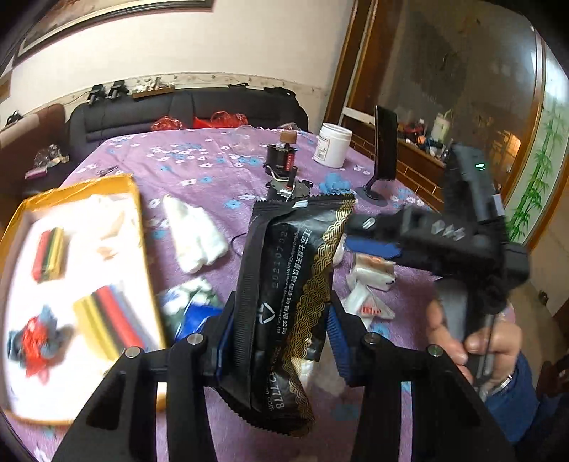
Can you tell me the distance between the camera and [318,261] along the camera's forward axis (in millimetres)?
87

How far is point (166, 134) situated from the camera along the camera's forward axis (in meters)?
0.556

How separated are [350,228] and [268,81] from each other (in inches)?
73.51

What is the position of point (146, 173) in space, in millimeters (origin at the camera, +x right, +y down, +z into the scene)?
(-268, -128, 355)

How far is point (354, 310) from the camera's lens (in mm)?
188

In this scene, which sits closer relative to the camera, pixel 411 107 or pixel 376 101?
pixel 411 107

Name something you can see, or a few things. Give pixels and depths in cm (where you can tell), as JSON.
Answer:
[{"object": "phone stand", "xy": [386, 149], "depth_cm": 40.8}, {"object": "yellow-rimmed box", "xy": [137, 227]}, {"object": "white jar", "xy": [334, 146], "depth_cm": 52.2}, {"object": "black sofa", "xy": [185, 110], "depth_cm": 115.2}]

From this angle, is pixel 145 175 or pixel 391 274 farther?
pixel 145 175

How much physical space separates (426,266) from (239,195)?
0.944 ft

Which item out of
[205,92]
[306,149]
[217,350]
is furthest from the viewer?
[205,92]

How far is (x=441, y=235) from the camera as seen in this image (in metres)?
0.102

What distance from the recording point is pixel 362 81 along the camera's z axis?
1256mm

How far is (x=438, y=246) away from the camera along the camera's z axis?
0.103 m

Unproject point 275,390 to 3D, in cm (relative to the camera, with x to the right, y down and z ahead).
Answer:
(-0.3, 6.6, 7.9)

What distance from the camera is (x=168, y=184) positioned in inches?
13.32

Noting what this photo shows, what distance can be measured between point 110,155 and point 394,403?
2.127 ft

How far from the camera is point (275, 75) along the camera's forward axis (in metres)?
1.464

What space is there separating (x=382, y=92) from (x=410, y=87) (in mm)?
286
